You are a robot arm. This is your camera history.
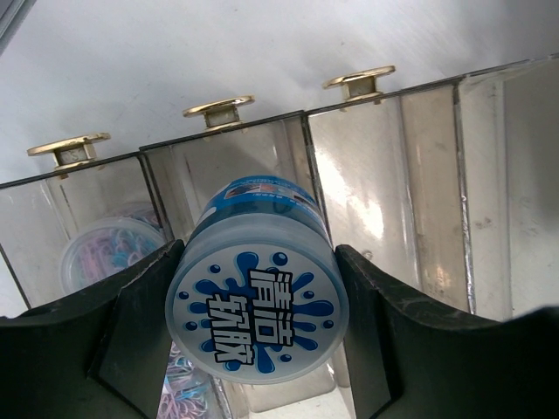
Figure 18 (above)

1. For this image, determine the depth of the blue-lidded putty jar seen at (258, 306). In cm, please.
Approx. 11.3cm.
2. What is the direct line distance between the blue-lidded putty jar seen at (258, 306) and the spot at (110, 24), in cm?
Approx. 19.0cm.
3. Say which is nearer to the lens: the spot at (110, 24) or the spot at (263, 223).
The spot at (263, 223).
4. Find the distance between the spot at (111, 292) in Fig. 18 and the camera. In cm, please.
Approx. 9.0cm.
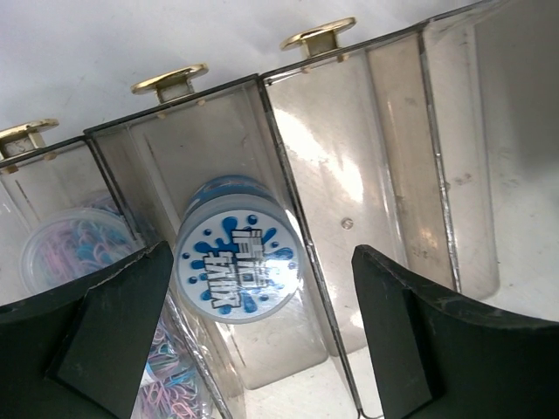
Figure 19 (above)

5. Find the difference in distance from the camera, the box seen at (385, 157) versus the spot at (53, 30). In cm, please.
Approx. 5.1cm.
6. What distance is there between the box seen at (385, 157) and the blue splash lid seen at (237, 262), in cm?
Approx. 13.4cm.
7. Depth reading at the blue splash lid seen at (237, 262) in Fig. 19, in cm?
Approx. 16.6cm.
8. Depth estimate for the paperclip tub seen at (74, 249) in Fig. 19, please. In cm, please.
Approx. 17.6cm.
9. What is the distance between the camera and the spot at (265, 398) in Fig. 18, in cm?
Approx. 27.6cm.
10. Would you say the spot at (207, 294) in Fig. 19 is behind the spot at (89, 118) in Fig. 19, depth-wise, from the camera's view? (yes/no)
No.
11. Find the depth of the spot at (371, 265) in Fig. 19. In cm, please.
Approx. 12.3cm.
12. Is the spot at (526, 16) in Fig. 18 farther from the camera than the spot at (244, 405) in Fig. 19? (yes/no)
No.
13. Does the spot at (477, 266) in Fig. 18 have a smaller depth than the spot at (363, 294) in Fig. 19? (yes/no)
No.
